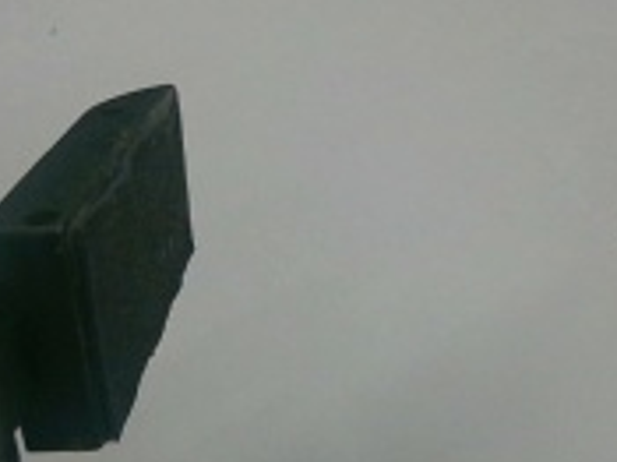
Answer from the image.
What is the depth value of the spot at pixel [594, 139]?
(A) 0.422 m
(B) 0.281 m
(B)
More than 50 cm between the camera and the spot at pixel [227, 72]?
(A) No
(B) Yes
(A)
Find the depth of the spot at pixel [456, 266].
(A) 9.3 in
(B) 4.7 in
(A)
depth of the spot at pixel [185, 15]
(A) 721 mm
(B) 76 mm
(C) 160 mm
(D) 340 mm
(D)
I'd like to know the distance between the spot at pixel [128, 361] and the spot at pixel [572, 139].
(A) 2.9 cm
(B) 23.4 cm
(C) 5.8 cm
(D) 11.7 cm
(B)
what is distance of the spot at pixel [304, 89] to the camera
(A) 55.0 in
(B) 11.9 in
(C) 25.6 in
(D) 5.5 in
(B)
